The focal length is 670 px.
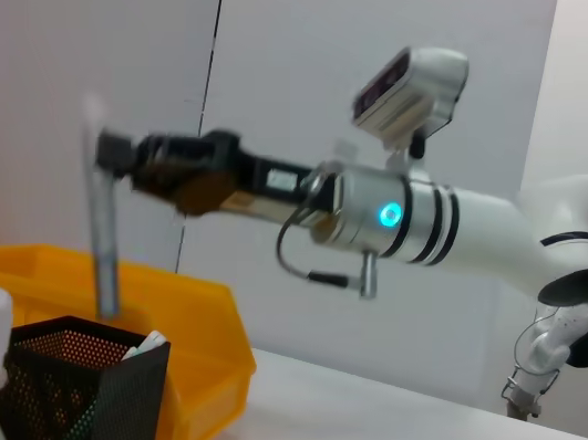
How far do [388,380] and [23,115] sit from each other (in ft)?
1.619

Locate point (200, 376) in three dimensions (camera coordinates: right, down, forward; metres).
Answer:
(-0.073, 0.123, 0.529)

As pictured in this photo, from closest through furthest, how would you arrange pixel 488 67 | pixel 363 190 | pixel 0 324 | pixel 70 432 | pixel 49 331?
pixel 0 324
pixel 70 432
pixel 49 331
pixel 363 190
pixel 488 67

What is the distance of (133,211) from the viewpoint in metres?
0.768

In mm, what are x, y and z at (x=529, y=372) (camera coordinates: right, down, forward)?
(649, 421, 1881)

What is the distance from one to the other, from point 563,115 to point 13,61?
2.202m

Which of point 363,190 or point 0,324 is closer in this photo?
point 0,324

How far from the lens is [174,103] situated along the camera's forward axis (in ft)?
2.670

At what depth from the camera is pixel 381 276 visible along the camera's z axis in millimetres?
803

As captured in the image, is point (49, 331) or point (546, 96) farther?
point (546, 96)

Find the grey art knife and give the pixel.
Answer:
(103,250)

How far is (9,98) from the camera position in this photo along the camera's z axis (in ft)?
1.808

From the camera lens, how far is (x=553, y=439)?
69.2 centimetres

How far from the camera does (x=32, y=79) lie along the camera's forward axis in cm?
57.3

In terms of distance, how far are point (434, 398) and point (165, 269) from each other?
0.367m

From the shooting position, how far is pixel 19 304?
1.426ft

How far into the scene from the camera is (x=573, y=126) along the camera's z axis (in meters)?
2.391

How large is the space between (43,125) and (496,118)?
1.579ft
